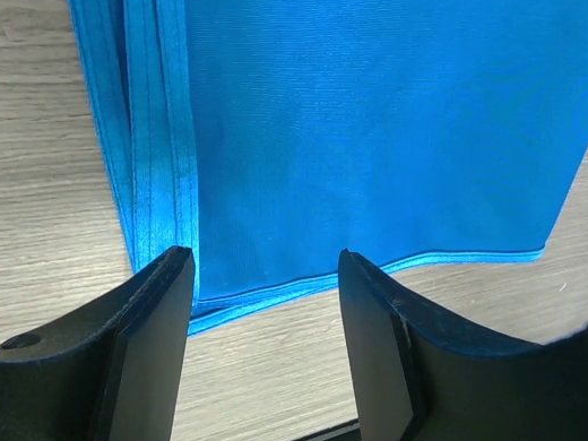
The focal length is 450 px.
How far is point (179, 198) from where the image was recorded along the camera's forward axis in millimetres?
163

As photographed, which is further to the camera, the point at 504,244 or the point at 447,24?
the point at 504,244

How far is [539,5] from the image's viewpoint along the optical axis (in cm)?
19.3

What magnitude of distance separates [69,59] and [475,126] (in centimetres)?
18.0

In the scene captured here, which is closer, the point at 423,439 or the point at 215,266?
the point at 423,439

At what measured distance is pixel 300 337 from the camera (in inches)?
10.10

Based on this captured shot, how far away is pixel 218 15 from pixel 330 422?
29.5 cm

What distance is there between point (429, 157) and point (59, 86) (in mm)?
162

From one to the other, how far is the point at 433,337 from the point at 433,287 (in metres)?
0.226

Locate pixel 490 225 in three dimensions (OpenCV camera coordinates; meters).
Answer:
(0.114, 0.003, 0.263)

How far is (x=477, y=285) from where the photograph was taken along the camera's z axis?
1.023 ft

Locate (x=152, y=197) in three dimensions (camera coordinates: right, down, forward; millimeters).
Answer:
(-51, -8, 158)

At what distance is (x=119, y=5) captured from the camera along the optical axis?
12.3 centimetres

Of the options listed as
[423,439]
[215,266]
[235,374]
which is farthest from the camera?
[235,374]

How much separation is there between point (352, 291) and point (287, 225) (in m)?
0.081

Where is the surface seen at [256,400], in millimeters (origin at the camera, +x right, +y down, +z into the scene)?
(-23, 110, 274)

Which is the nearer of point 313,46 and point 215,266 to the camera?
point 313,46

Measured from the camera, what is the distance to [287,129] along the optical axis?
0.567 feet

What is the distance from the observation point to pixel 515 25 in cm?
19.4

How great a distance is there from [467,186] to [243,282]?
0.130m

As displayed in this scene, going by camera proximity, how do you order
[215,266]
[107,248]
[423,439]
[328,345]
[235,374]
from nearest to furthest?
[423,439] → [107,248] → [215,266] → [235,374] → [328,345]

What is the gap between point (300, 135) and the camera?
0.177 meters

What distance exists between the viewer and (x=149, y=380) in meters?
0.097
